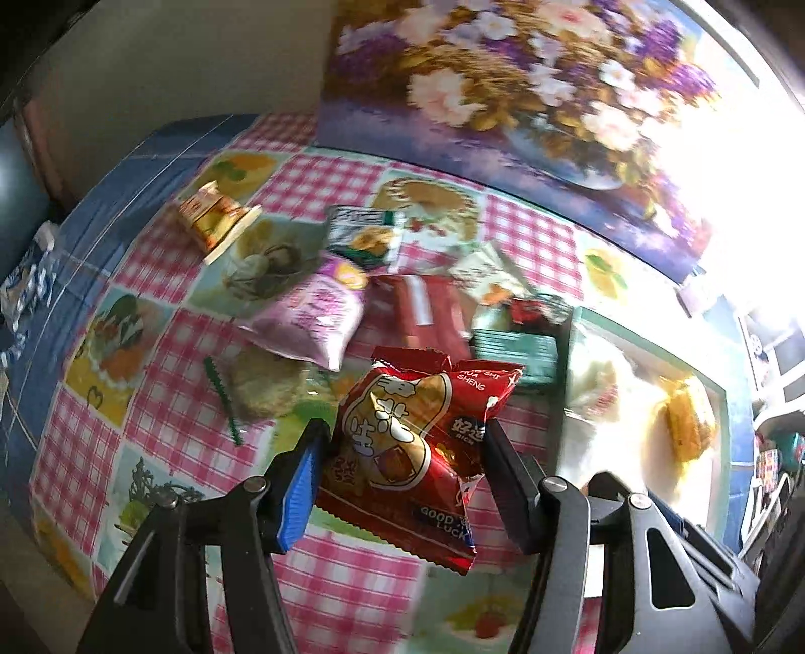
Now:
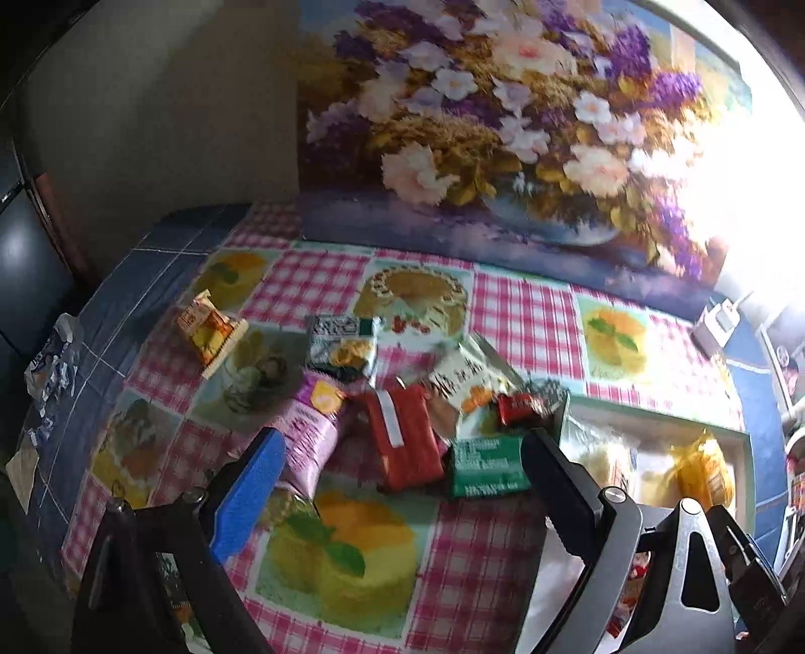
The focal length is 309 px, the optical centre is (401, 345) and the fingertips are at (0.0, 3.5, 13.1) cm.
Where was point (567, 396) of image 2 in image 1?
[573, 311]
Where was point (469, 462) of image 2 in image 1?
[492, 349]
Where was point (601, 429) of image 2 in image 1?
[606, 342]
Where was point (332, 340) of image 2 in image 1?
[355, 227]
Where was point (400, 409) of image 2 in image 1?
[428, 292]
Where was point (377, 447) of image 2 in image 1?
[403, 326]
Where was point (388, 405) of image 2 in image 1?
[416, 287]
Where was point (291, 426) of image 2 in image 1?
[317, 296]
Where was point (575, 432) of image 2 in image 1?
[582, 340]
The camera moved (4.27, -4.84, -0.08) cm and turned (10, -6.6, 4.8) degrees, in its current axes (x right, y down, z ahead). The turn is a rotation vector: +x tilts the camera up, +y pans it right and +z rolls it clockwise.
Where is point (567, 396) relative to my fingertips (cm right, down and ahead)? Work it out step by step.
Match in image 1: (573, 311)
Lens distortion: too large to triangulate
Estimated depth ≈ 21.8 cm
Right of the camera ≈ 13.2 cm
Down from the camera ≈ 4.1 cm
From the fingertips = (right, down, depth) - fingertips = (13.2, 4.1, 21.8) - (0.0, 3.5, 13.1) = (13.2, 0.6, 8.7) cm
If I closed now, would that point be between the fingertips? no
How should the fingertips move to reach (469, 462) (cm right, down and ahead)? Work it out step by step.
Match in image 1: (492, 349)
Lens distortion: small
Corrected for the turn = (492, 349) rotated by (-10, 6.6, -4.8) degrees = (536, 395)
Disparity in x = 536 - 469 = 67 px
Pixels from centre = 536 - 401 = 135 px
Depth = (focal length * move right - pixels from centre * move ahead) / disparity = (309 * 4.27 - 135 * (-0.08)) / 67 = (1319.43 - (-10.8)) / 67 = 1330.23 / 67 = 19.9 cm
Right of the camera ≈ 4.7 cm
Down from the camera ≈ 8.1 cm
From the fingertips = (right, down, depth) - fingertips = (4.7, 8.1, 19.9) - (0.0, 3.5, 13.1) = (4.7, 4.6, 6.8) cm
If I closed now, would that point be between the fingertips? no
